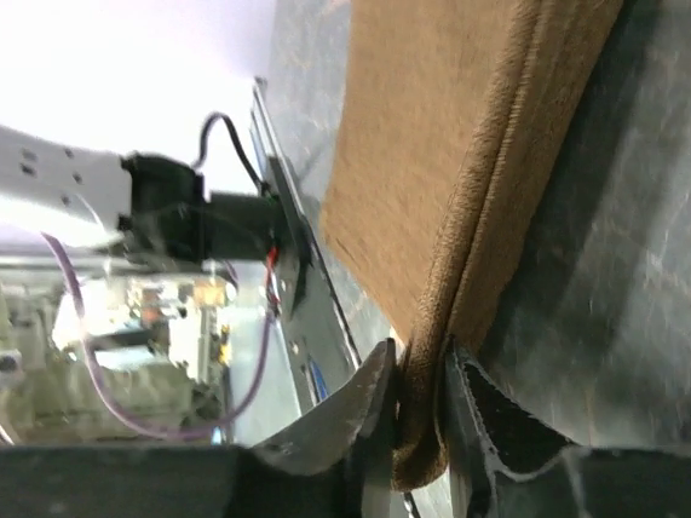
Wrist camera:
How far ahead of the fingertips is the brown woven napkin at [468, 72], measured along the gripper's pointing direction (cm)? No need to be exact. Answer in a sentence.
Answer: The approach depth from the fingertips to the brown woven napkin at [468, 72] is about 10 centimeters.
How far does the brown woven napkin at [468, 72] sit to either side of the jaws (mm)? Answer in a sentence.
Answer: Laterally, the brown woven napkin at [468, 72] lies away from the gripper tips by 17 millimeters to the right.
